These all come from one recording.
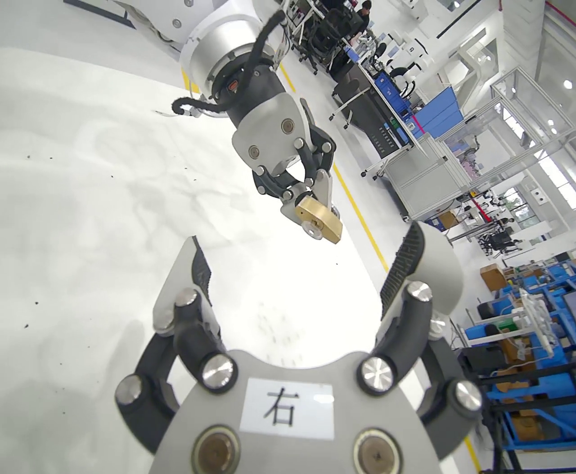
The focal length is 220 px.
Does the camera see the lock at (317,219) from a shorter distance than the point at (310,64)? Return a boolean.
true
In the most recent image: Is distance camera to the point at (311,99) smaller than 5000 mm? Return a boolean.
true
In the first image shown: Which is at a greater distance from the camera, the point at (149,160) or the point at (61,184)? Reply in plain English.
Given the point at (149,160) and the point at (61,184), the farther one from the lens is the point at (149,160).
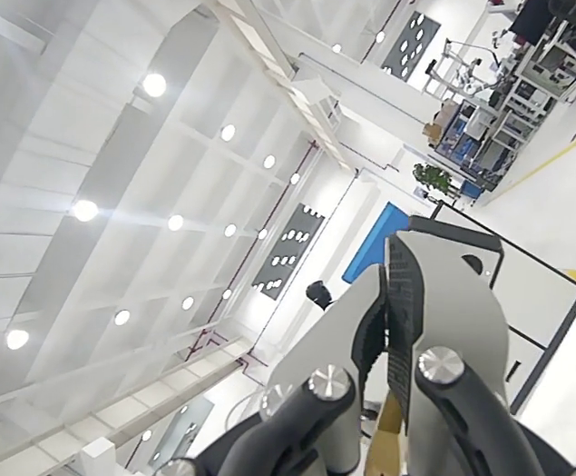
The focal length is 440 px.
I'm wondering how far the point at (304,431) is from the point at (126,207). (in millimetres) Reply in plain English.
The segment joining the point at (126,207) and the point at (304,431) has a length of 4769 mm.
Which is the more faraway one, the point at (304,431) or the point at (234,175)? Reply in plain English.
Of the point at (304,431) and the point at (234,175), the more remote from the camera is the point at (234,175).
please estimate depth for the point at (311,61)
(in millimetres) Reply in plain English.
The distance between the camera and the point at (311,61) comes out to 5280 mm.
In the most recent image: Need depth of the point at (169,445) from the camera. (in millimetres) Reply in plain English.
The depth of the point at (169,445) is 6484 mm.
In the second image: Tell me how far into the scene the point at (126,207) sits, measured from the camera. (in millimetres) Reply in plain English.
The distance from the camera to the point at (126,207) is 4557 mm.
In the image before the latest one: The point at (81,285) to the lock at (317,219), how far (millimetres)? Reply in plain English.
The distance of the point at (81,285) from the lock at (317,219) is about 243 mm.
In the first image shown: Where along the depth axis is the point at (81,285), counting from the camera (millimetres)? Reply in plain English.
The camera depth at the point at (81,285) is 201 mm.
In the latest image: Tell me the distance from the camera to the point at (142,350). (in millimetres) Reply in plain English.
The camera depth at the point at (142,350) is 5953 mm.
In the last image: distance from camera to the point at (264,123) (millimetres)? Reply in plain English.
The camera depth at the point at (264,123) is 5985 mm.
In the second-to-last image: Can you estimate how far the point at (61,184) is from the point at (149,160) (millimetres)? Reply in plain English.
The point at (149,160) and the point at (61,184) are 111 mm apart.
